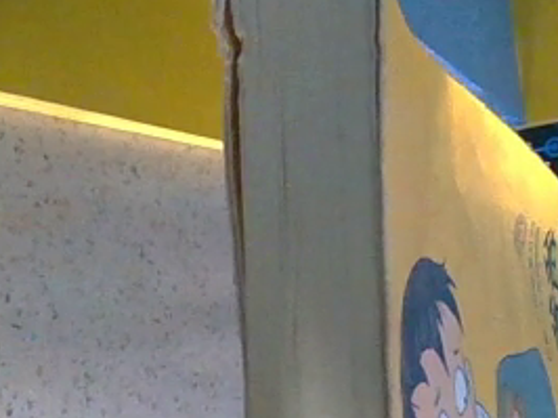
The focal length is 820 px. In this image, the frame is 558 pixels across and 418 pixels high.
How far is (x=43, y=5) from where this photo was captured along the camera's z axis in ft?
1.05

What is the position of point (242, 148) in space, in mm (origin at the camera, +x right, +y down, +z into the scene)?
(-4, -6, 82)

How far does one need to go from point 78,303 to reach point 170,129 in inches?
3.98

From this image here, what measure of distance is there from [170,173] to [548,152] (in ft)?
1.47

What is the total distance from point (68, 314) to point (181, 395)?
0.267 feet

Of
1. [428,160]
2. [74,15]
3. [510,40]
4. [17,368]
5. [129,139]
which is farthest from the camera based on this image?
[510,40]

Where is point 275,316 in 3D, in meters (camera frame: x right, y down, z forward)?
(0.000, 0.010, 0.078)

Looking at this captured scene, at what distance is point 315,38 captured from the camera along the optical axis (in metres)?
0.08

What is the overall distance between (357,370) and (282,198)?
1.8 centimetres

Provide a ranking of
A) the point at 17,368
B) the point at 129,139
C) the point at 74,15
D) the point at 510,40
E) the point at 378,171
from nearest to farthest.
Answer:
the point at 378,171
the point at 17,368
the point at 74,15
the point at 129,139
the point at 510,40

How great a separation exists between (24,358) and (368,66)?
244 millimetres

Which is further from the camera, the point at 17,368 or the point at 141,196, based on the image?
the point at 141,196

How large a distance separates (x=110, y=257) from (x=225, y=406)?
0.355ft

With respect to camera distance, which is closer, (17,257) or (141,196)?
(17,257)

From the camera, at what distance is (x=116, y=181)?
0.36 meters

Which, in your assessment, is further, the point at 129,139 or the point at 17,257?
the point at 129,139

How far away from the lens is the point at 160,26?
392 millimetres

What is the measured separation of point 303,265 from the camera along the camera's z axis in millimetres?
78

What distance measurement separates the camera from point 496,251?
142 millimetres

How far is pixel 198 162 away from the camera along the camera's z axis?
0.42m

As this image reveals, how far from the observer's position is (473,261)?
0.424 feet

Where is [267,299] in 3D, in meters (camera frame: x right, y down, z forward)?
(-0.001, 0.009, 0.078)

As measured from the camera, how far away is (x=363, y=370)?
2.92 inches
